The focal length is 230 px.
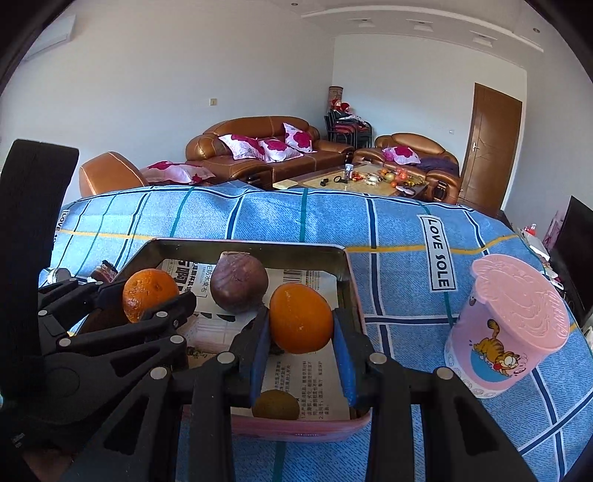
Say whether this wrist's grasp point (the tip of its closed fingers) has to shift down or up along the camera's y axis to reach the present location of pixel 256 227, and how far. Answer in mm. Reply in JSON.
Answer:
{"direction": "up", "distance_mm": 67}

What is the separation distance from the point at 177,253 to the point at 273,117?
3043mm

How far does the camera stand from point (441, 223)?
242 mm

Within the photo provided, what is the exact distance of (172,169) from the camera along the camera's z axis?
47.06 inches

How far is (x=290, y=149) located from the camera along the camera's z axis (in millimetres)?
2353

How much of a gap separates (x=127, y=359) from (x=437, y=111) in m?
4.268

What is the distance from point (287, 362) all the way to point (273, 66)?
11.700 feet

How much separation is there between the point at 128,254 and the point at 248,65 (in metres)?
3.126

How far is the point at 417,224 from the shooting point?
236mm

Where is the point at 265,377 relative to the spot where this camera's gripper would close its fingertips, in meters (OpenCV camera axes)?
(-0.025, 0.050, 0.015)

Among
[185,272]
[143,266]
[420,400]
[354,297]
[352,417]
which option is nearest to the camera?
[420,400]

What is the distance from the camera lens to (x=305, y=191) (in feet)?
0.919

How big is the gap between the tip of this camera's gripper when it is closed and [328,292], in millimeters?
89

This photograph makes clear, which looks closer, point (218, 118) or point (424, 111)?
point (218, 118)

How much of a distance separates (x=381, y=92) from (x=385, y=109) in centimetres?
34.1

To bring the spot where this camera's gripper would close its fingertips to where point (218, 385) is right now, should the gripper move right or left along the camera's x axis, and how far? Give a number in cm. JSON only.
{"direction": "left", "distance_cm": 2.7}

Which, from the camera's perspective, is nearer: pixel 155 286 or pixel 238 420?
pixel 238 420

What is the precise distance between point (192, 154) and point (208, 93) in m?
0.795

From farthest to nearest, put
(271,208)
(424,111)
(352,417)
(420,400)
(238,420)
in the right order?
(424,111), (271,208), (352,417), (238,420), (420,400)

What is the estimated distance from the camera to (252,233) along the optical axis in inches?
9.64

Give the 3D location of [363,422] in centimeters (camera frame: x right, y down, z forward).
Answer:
(3.0, 7.9, 8.2)

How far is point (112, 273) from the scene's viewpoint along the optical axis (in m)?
0.190

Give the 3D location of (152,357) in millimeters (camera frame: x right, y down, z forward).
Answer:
(-63, 44, 75)

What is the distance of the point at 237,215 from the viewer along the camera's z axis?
250 millimetres

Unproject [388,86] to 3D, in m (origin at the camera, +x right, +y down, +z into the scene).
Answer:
(1.554, -2.926, 2.923)

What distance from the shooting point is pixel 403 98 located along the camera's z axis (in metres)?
2.898

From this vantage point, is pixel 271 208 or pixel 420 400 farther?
pixel 271 208
